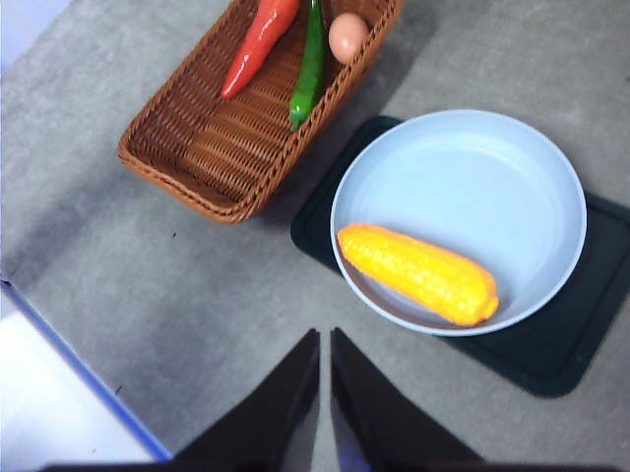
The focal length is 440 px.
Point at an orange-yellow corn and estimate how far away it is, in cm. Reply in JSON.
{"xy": [418, 272], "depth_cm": 33.2}
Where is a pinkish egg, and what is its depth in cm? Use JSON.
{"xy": [346, 36], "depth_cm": 45.4}
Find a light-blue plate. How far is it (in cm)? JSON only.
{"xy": [472, 177], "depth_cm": 39.5}
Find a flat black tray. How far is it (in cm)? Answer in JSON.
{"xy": [546, 344], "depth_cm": 32.8}
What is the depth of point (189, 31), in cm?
61.0
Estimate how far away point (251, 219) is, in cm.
45.4
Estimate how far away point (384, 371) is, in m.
0.357
